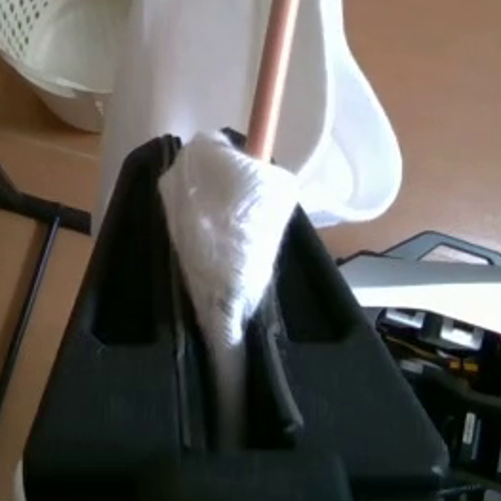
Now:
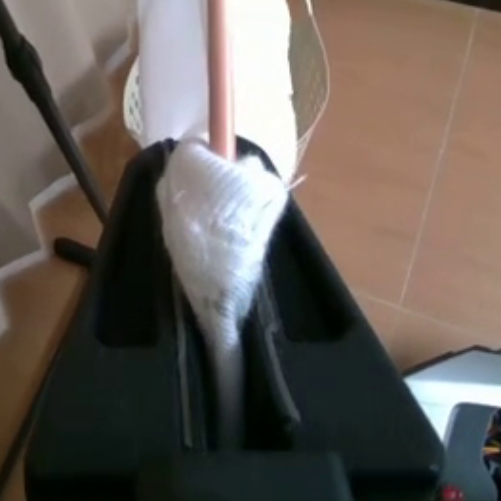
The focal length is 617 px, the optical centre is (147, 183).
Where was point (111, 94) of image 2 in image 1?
out of view
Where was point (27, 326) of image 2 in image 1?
out of view
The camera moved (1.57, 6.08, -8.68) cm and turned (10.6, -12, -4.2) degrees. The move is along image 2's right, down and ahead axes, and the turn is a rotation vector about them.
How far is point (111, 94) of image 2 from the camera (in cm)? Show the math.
Same point in image 1: out of view, so can't triangulate
Depth ≈ 144.7 cm
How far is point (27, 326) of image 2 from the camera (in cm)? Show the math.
Same point in image 1: out of view, so can't triangulate
Depth ≈ 129.8 cm
